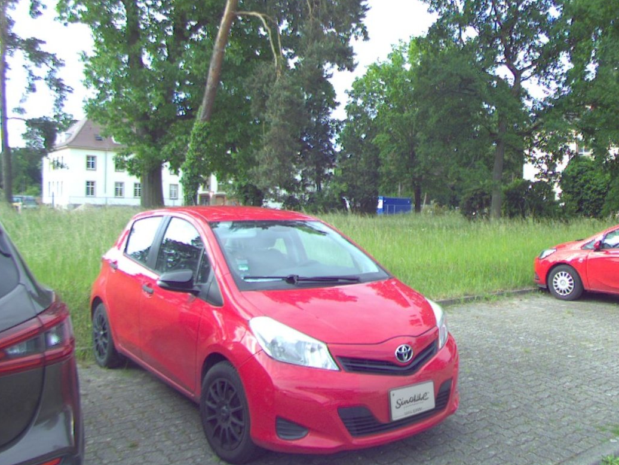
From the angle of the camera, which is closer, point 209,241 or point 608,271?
point 209,241

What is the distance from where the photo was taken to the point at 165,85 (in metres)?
30.7

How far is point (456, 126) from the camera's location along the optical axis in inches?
1255

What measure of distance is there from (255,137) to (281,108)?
4818mm

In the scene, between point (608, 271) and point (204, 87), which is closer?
point (608, 271)

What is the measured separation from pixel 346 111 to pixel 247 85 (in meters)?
31.4

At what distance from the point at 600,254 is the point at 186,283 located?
7.31 metres

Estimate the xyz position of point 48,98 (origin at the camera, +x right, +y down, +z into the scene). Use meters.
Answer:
(-17.56, -8.76, 41.49)

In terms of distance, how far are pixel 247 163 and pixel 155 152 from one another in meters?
4.65

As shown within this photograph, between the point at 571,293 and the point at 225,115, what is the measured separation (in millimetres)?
21408

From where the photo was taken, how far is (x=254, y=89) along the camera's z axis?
25.5m

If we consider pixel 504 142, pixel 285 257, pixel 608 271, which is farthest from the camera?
pixel 504 142

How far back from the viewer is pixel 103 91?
30.9 metres

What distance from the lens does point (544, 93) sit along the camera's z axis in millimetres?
30340

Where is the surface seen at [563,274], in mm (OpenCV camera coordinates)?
(4384, 695, 9932)

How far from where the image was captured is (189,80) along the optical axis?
31437mm

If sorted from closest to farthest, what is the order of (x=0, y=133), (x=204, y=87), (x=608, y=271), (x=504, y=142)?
1. (x=608, y=271)
2. (x=204, y=87)
3. (x=504, y=142)
4. (x=0, y=133)

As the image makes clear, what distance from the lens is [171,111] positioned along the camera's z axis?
1105 inches

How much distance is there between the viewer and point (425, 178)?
55973 mm

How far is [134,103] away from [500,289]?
23.8m

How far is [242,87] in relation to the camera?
26.5 meters

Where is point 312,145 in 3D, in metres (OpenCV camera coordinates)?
(0.42, -8.31, 58.72)

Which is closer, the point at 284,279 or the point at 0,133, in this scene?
the point at 284,279
